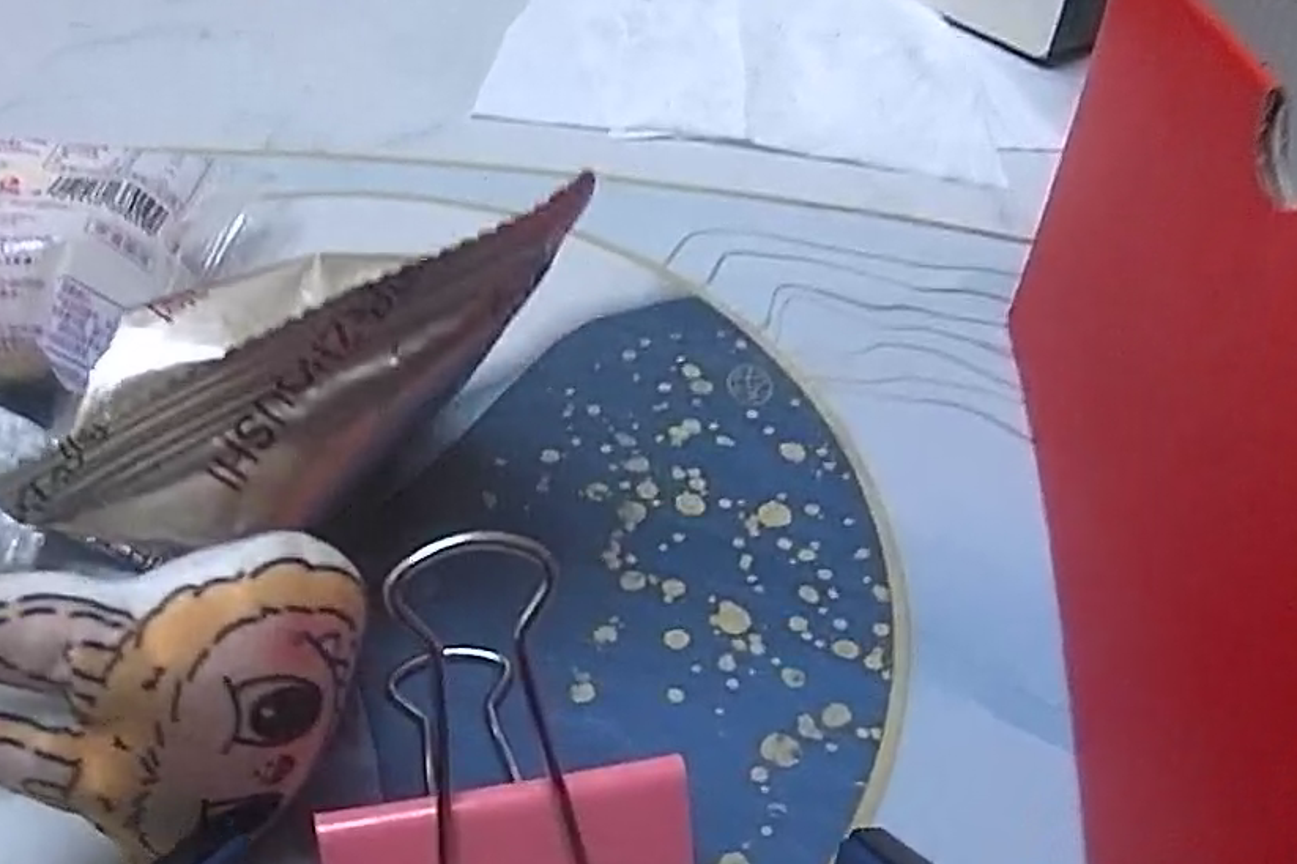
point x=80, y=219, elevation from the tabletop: 3.7 cm
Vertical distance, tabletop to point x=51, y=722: 4.0 cm
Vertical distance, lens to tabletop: 16.0 cm
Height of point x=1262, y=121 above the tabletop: 10.3 cm
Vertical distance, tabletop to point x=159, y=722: 4.3 cm
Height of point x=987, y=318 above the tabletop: 0.0 cm
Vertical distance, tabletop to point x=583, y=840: 2.2 cm
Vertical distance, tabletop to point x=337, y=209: 0.0 cm
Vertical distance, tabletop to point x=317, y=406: 5.1 cm
